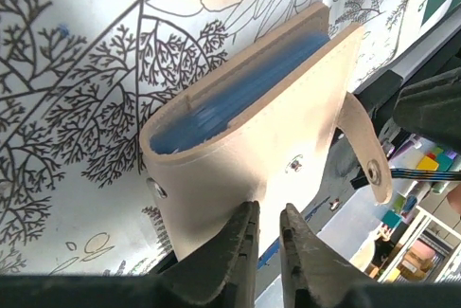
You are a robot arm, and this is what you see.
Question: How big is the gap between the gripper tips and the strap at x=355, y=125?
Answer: Roughly 0.047 meters

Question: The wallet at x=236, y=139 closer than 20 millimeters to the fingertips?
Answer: No

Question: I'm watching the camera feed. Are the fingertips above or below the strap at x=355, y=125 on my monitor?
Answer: Below

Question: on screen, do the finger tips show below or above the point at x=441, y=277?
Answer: Above

